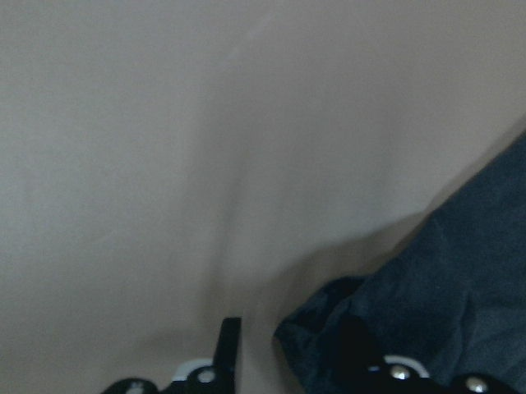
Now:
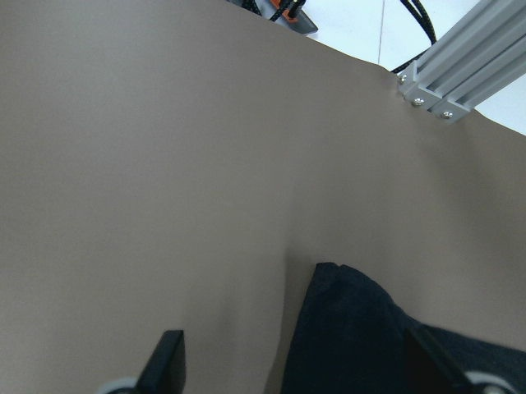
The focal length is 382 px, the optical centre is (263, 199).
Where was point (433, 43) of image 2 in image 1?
out of view
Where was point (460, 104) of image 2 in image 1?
out of view
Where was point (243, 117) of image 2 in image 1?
out of view
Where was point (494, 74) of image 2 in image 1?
out of view
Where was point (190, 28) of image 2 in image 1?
out of view
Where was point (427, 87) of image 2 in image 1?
out of view
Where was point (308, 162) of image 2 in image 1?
out of view
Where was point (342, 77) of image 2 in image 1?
out of view
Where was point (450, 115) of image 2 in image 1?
out of view
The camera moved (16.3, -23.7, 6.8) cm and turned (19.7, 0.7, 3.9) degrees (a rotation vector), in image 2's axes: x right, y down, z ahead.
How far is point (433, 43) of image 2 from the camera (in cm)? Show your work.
Match in image 1: out of view, so can't triangulate
Depth by eye ≈ 37.8 cm
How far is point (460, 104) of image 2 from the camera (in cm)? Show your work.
Match in image 1: out of view, so can't triangulate
Depth by eye ≈ 33.8 cm
